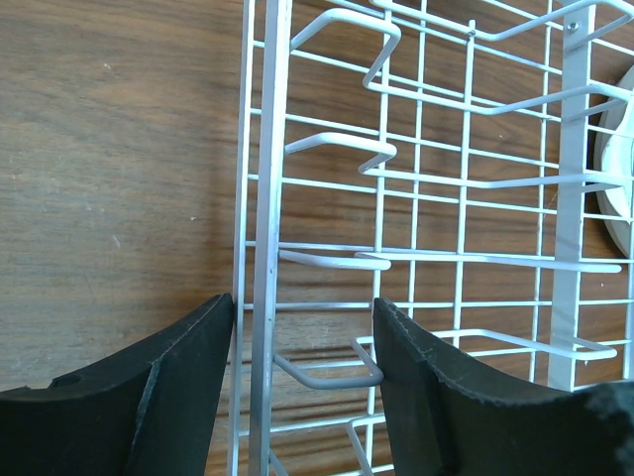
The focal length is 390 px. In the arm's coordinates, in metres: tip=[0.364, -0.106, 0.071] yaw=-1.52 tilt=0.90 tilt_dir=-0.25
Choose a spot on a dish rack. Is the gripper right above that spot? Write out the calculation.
Dish rack: pixel (562, 332)
Spot straight below the gripper: (266, 287)
Offset right in the picture: about 0.145 m
Offset up in the picture: about -0.022 m
Picture right, in the arm's axes = (cos(yaw), sin(yaw)) = (cos(-1.52), sin(-1.52)) = (0.051, -0.999)
Picture up, in the arm's axes = (-sin(yaw), cos(yaw)) = (0.999, 0.051)
Move = offset right * picture right + offset up * picture up = 0.145 * (0.051, -0.999) + (-0.022) * (0.999, 0.051) = (-0.015, -0.146) m
New position = tip + move = (0.364, -0.106) + (-0.015, -0.146) = (0.349, -0.252) m
Length of the move = sqrt((-0.015)^2 + (-0.146)^2) = 0.147 m
Lined up (within 0.02 m)? 0.147 >= 0.02, so no
